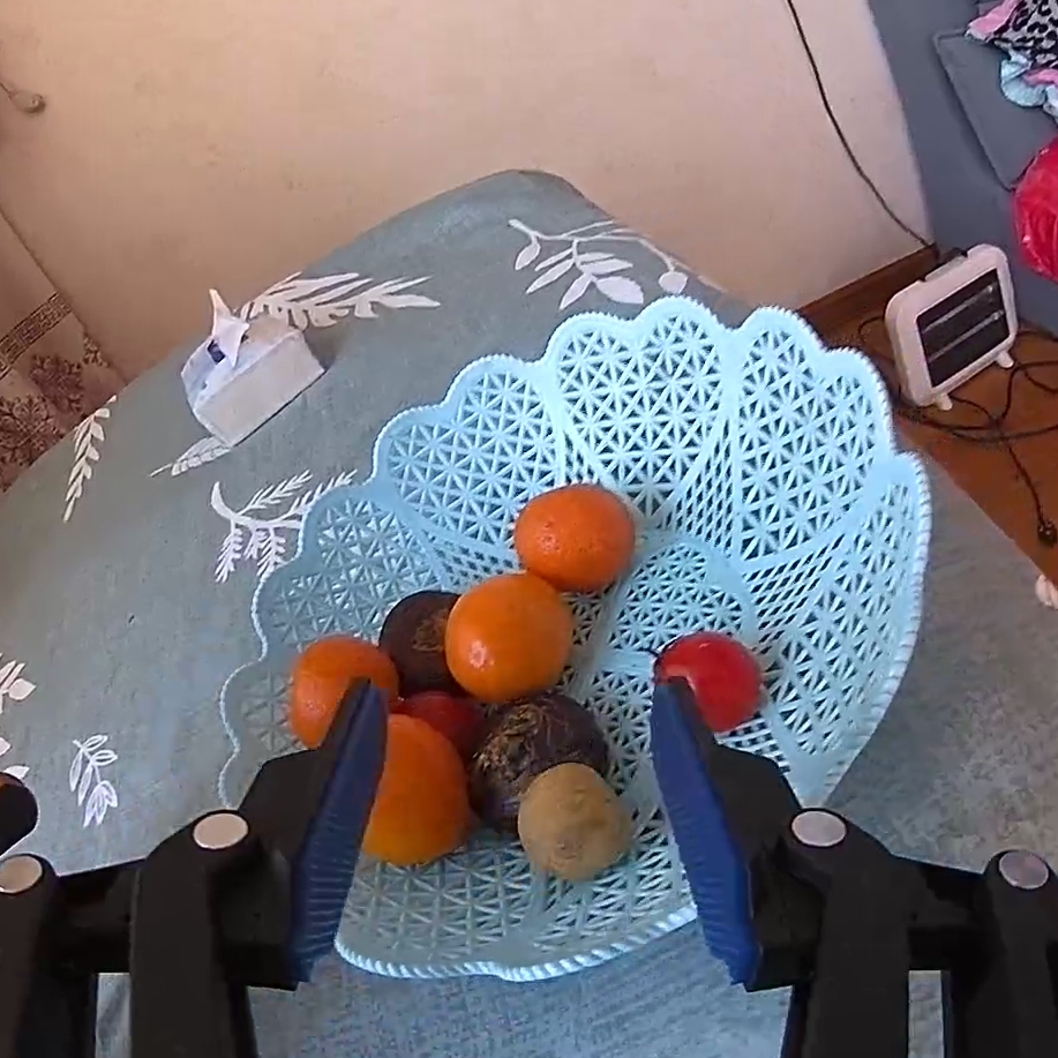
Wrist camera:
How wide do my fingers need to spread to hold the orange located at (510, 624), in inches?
Something like 1.5in.
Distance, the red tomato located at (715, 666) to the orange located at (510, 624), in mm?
Roughly 60mm.
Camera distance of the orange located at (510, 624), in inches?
Estimated at 7.8in.
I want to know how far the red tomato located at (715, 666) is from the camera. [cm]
Its depth is about 16.9cm.
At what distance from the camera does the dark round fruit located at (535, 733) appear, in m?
That's 0.183m.
